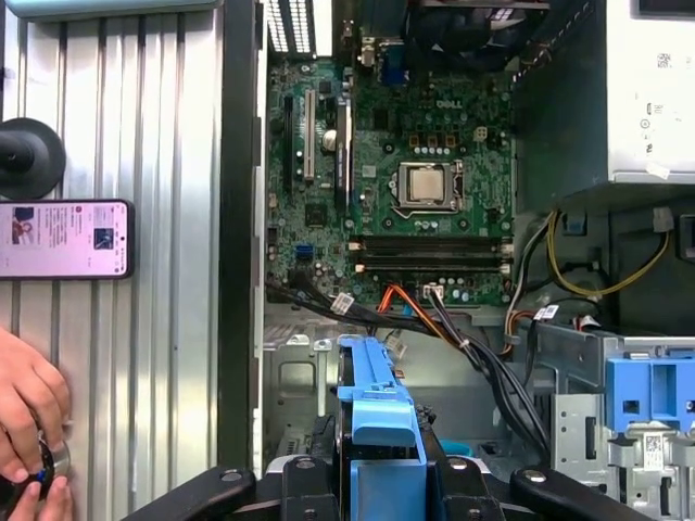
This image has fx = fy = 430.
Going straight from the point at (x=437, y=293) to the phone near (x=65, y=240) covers 36.4 cm.
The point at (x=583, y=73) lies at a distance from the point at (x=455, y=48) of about 9.9 cm.
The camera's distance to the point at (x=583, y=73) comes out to 31.9 cm.
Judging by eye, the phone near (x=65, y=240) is 41.9 cm from the camera.
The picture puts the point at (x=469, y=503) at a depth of 9.2 cm.
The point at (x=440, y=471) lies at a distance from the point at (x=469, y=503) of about 1.5 cm.
